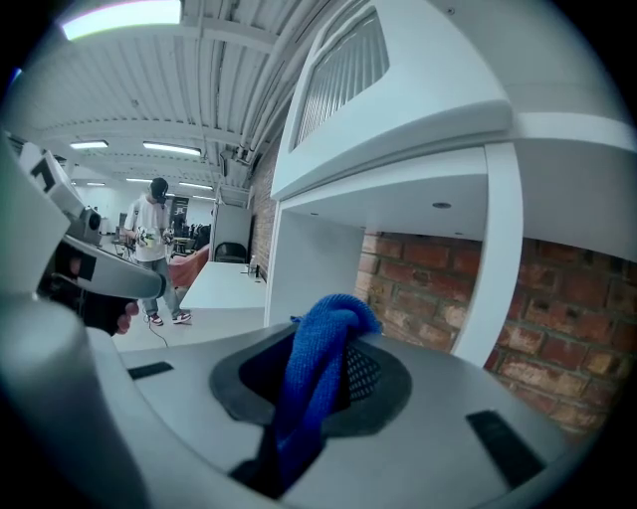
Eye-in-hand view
Q: For this image, determine the depth of point (291, 178). Report lengths in m. Just the number.
A: 0.178
Q: does point (349, 274) exceed 0.2 m in distance from the camera
Answer yes or no.
A: yes
Q: How far apart are point (278, 223) and point (340, 122) in real space, point to point? Report lengths in m. Just the number.
A: 0.187
Q: I need to know if point (278, 223) is closer than 0.2 m to the camera. Answer yes or no.
A: no
Q: Find the distance between point (340, 122) and the camera. Report lengths in m. Just the number.
A: 0.100
Q: In this image, which is closer: point (210, 210) or point (303, 270)?
A: point (303, 270)
Q: distance camera point (413, 148)
Report lengths in m. Just the number.
A: 0.066
